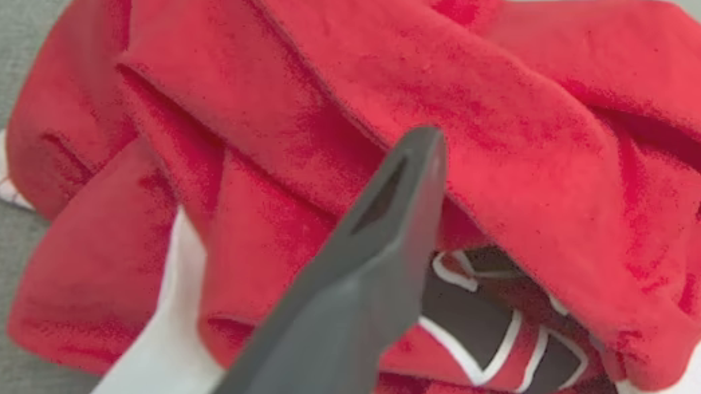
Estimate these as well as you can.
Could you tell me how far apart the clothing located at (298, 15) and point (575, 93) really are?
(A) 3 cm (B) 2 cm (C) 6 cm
(C) 6 cm
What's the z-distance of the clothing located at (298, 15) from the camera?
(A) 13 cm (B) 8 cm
(A) 13 cm
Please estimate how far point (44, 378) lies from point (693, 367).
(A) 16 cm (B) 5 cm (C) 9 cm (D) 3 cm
(A) 16 cm
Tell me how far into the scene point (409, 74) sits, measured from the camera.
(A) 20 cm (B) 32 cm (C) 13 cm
(C) 13 cm
